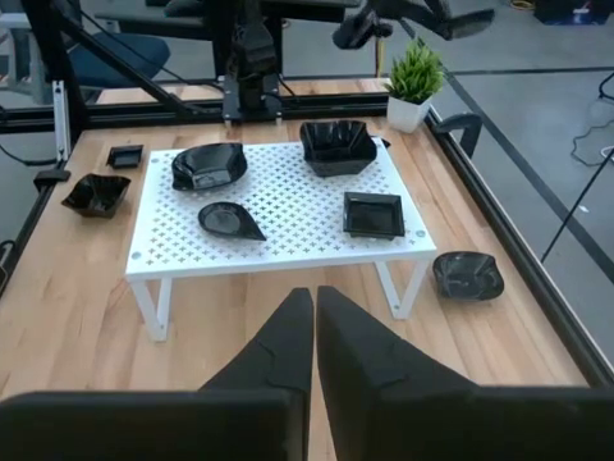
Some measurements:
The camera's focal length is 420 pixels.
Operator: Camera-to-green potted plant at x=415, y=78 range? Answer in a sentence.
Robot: The z-distance from the camera to the green potted plant at x=415, y=78 is 0.778 m.
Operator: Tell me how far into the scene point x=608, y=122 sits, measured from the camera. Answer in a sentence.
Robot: The estimated depth of point x=608, y=122 from the camera is 2.658 m.
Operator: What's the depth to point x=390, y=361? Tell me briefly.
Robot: Along the camera's viewing axis, point x=390, y=361 is 0.067 m out.
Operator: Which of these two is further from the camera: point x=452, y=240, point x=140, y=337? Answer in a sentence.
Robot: Ranking point x=452, y=240 and point x=140, y=337 by depth, the farther comes out as point x=452, y=240.
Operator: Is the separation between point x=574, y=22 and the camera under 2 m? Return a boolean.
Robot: false
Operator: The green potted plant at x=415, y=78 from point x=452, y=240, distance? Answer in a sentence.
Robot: Taking depth into account, the green potted plant at x=415, y=78 and point x=452, y=240 are 0.323 m apart.
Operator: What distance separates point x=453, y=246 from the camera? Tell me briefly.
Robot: The camera's distance to point x=453, y=246 comes out to 0.635 m.
